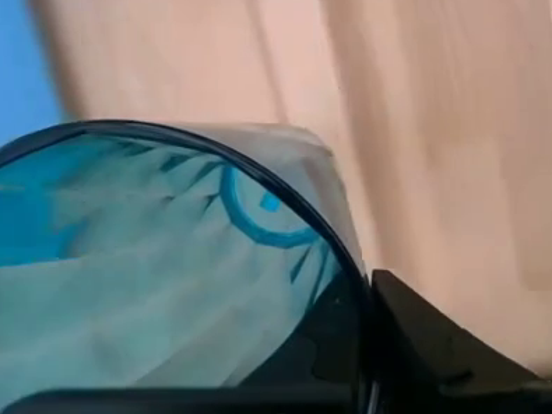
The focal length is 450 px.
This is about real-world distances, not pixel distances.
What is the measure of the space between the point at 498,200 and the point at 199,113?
223 mm

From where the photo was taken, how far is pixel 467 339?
66 millimetres

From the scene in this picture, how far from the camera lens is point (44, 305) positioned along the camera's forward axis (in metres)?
0.129

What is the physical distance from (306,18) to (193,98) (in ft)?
0.325

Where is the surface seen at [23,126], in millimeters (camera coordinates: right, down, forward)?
(-195, -62, 376)

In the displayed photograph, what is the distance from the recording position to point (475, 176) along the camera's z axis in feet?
0.987

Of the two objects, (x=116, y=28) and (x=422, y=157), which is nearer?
(x=422, y=157)

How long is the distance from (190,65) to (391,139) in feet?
0.505

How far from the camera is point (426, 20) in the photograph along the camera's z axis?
29.2cm

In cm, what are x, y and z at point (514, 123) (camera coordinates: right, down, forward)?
(16.1, -5.6, 28.9)

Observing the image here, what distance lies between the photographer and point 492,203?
0.988 feet

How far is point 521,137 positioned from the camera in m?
0.289

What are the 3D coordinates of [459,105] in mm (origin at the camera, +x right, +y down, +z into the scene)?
(125, -69, 296)

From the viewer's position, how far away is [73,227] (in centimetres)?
13.3

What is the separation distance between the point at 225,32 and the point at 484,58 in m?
0.179

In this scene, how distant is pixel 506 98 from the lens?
0.288m

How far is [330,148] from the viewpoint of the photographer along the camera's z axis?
0.322 metres

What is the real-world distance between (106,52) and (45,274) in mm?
263

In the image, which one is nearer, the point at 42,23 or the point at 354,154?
the point at 354,154

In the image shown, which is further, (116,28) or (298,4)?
(116,28)
